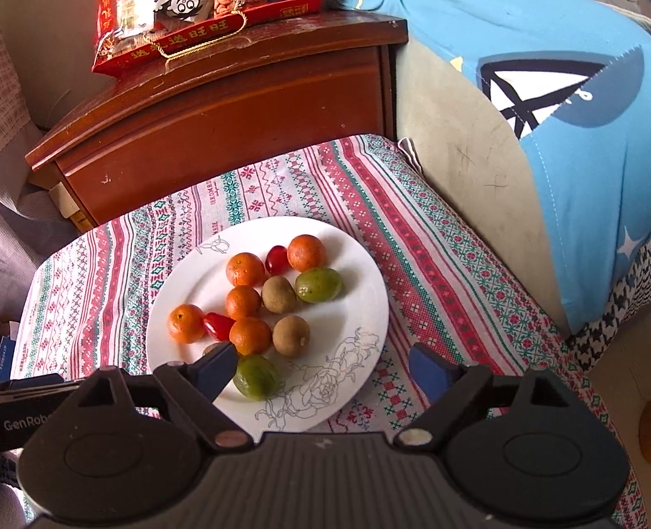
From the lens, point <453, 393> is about seven centimetres away.
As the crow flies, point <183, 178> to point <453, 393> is thirty-nine centimetres.
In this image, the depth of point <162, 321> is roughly twenty-five centimetres.
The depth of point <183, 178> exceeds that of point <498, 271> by thirteen centimetres.
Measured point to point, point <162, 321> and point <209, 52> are twenty-eight centimetres apart.
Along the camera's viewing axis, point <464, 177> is twenty-seven centimetres out.
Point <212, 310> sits twenty-six centimetres from the camera.
